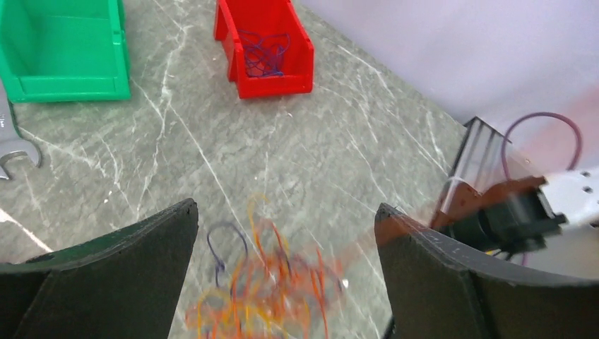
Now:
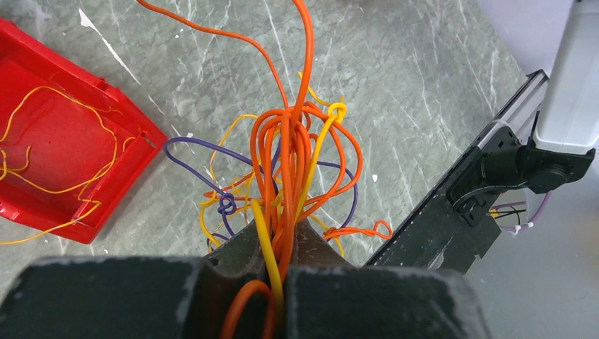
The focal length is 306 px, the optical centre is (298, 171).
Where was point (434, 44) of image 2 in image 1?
[368, 125]
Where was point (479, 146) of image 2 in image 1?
[443, 210]
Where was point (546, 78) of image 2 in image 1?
[483, 123]
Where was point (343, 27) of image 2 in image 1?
[276, 137]
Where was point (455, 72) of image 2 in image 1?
[397, 145]
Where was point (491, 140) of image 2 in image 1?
[452, 202]
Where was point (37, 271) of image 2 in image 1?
on the gripper
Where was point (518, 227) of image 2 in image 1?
hidden
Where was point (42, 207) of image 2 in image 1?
out of view
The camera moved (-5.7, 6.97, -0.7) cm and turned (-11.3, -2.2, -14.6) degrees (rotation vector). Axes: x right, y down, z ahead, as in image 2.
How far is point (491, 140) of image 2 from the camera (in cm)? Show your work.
In image 1: (452, 202)
Lens distortion: small
Corrected for the turn = (452, 202) rotated by (11.3, 2.2, 14.6) degrees = (459, 182)
Shift in y = 182 - 140 = 42 px
Pixels from centre = 182 - 171 = 11 px
Depth = (focal length · move down - pixels from centre · move ahead) / shift = (306 · 6.97 - 11 · (-0.7)) / 42 = (2132.82 - (-7.7)) / 42 = 2140.52 / 42 = 51.0 cm
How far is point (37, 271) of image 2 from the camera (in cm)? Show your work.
In image 1: it moves with the camera, so can't triangulate
Depth ≈ 3.4 cm
